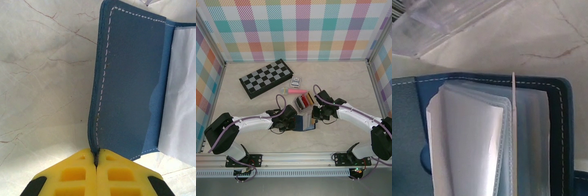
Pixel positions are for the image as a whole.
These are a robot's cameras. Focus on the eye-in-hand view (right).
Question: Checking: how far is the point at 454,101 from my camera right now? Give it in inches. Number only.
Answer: 5.7

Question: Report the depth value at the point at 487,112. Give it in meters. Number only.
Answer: 0.129

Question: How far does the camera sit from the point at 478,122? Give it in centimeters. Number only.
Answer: 13.4

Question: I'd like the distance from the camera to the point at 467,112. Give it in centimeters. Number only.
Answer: 13.9

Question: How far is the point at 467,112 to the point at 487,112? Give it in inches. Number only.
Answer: 0.5

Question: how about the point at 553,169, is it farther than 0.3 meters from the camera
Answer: No.

